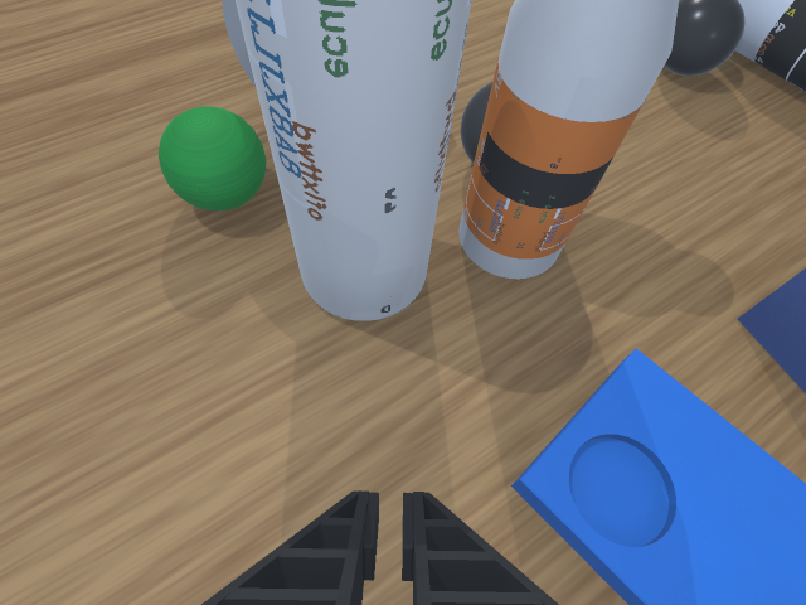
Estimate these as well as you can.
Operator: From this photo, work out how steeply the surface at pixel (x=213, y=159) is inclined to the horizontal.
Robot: 48°
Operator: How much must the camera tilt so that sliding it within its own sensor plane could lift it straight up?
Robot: 60°
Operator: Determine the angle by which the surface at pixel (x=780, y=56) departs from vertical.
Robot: 20°
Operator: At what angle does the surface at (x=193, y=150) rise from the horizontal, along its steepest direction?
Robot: 37°
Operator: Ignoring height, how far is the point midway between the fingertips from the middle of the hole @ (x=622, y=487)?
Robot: 8 centimeters
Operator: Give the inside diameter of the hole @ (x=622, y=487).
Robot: 3 centimeters
